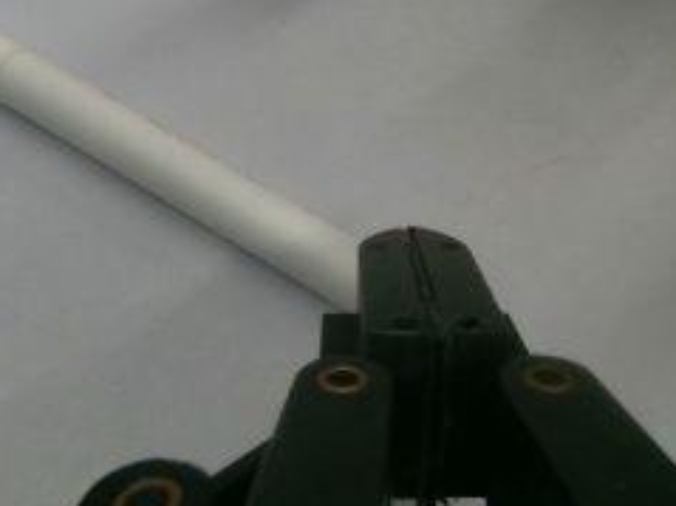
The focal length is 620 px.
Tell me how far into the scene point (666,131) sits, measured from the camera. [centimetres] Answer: 15.1
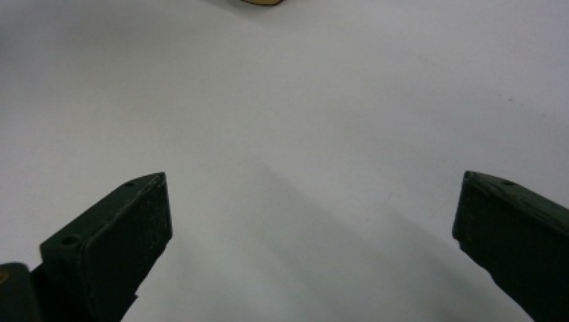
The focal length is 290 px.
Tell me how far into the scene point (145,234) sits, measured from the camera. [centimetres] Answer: 7.7
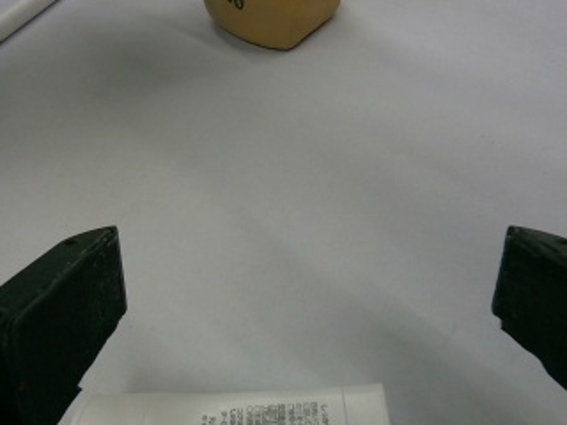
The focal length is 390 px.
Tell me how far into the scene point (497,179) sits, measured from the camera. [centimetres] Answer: 16.2
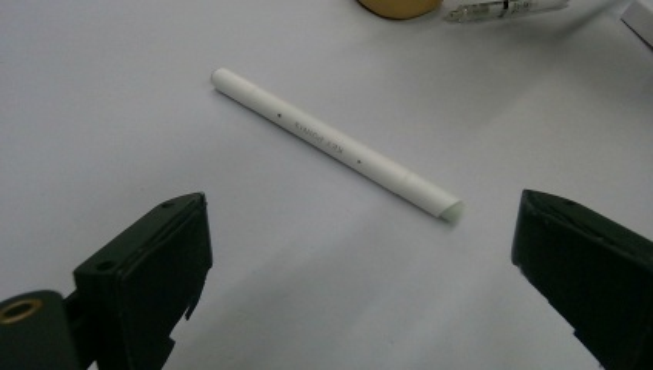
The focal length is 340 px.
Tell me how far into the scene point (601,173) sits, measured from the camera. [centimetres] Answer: 18.7
